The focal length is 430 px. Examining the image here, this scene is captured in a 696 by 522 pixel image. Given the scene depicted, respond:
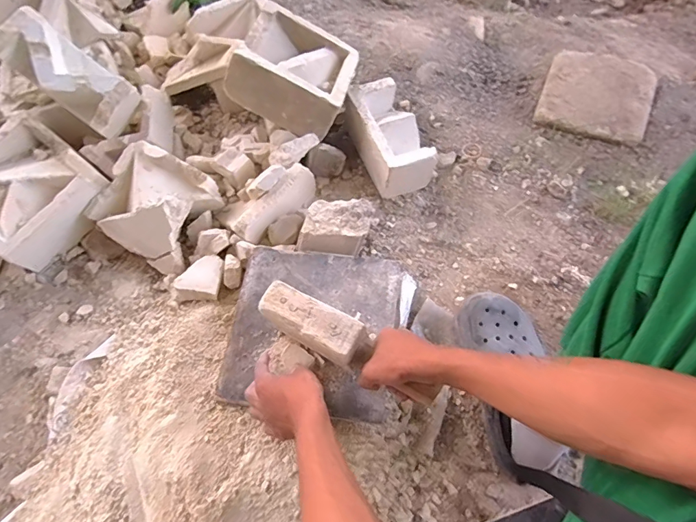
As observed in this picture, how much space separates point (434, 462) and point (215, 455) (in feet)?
1.023

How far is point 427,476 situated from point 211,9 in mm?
963

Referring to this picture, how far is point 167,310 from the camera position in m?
0.701

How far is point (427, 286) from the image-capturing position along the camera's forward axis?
29.65 inches

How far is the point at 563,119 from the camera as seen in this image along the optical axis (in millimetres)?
843

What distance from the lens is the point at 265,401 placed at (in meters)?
0.523

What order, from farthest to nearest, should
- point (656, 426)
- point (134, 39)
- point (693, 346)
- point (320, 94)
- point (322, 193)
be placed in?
1. point (134, 39)
2. point (322, 193)
3. point (320, 94)
4. point (693, 346)
5. point (656, 426)

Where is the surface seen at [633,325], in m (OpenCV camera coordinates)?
(0.266, 0.060, 0.403)

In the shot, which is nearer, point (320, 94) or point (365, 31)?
point (320, 94)

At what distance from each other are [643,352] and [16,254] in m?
0.859

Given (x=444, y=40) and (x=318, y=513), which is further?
(x=444, y=40)

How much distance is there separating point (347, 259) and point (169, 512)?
417mm

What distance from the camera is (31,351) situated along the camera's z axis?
0.701m

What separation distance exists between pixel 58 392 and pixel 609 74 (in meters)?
1.133

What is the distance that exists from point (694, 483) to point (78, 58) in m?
1.001

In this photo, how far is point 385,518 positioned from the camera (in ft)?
1.948

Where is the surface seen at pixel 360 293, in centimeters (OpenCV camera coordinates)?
(2.0, 5.0, 67.2)

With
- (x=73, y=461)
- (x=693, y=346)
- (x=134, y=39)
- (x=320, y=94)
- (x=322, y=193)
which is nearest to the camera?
(x=693, y=346)

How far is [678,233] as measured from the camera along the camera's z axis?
35.5 cm

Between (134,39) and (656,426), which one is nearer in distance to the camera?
(656,426)

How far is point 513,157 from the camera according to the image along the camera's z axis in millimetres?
852

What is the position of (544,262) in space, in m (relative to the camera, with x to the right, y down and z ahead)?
(0.345, 0.003, 0.760)

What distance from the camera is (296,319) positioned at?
54.6 cm
